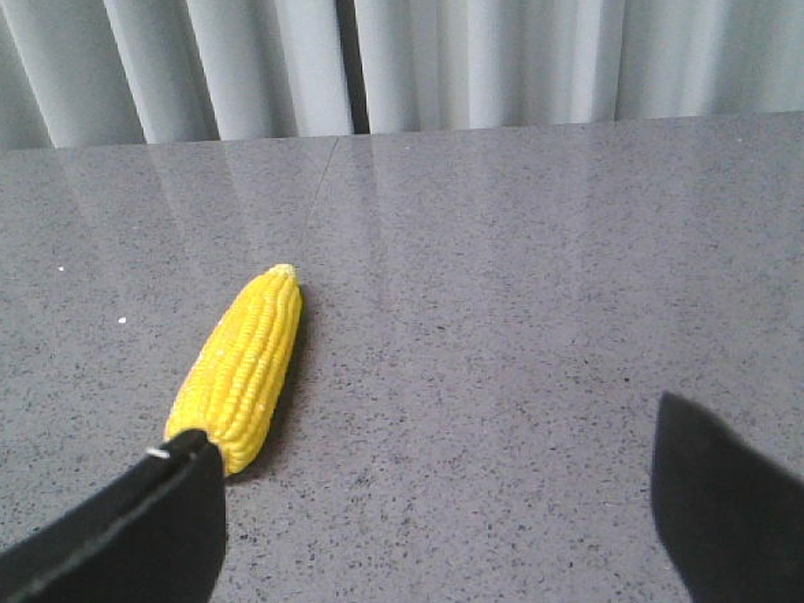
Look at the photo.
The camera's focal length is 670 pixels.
- left or right from the gripper to the bright yellow corn cob: left
- remaining TCP advance to the bright yellow corn cob: 215 millimeters
